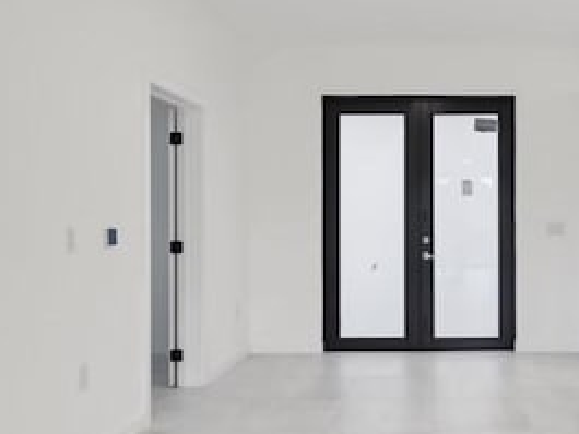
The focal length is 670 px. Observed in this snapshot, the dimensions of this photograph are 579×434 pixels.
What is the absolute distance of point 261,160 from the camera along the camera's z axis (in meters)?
6.31

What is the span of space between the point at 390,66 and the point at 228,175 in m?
1.74

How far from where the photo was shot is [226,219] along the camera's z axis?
5.68 meters

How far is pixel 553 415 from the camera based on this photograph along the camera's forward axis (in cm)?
389

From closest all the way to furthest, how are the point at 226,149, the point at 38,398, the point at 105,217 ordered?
1. the point at 38,398
2. the point at 105,217
3. the point at 226,149

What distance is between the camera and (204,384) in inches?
204

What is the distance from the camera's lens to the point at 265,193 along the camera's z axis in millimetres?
6308

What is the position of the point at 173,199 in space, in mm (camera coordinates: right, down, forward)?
(-786, -123, 5199)

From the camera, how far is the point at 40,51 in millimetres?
3253

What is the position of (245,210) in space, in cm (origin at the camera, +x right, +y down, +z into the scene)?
(-34, -6, 626)

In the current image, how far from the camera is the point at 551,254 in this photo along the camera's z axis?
5.74 m

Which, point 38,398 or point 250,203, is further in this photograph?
point 250,203

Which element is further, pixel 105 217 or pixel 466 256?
pixel 466 256

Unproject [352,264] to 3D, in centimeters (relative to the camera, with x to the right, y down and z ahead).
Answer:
(60, 44, 616)

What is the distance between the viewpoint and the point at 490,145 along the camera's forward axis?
233 inches

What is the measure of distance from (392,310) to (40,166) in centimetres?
364

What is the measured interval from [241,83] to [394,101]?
1.35m

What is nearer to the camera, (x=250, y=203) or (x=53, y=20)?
(x=53, y=20)

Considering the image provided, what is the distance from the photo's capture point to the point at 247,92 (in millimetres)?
6352

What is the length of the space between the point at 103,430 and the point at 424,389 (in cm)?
210

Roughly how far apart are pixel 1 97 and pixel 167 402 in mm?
2530

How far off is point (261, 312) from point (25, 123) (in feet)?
11.6

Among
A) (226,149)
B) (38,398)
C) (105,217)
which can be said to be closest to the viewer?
(38,398)
